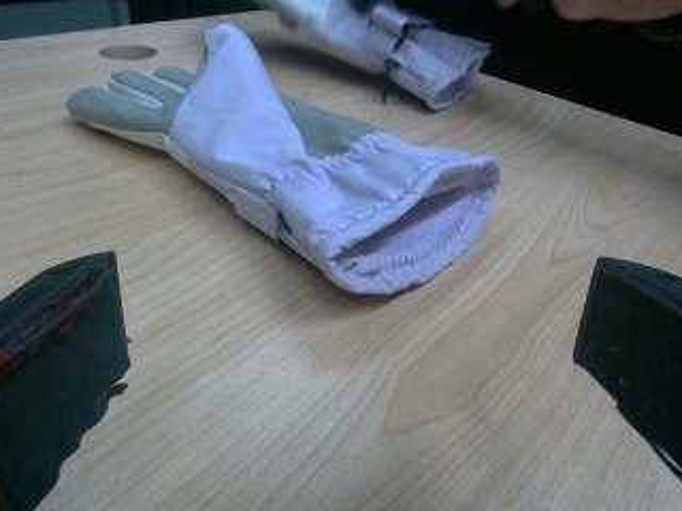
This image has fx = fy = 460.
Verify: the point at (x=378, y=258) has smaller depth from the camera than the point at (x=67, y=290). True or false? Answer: False
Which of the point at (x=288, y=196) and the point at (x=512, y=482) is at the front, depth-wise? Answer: The point at (x=512, y=482)
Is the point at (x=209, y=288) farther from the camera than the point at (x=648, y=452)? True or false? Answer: True
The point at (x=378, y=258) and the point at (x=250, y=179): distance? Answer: 0.065 meters
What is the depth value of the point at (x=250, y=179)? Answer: 0.197 meters
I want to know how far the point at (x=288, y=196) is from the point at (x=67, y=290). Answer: 0.119 meters
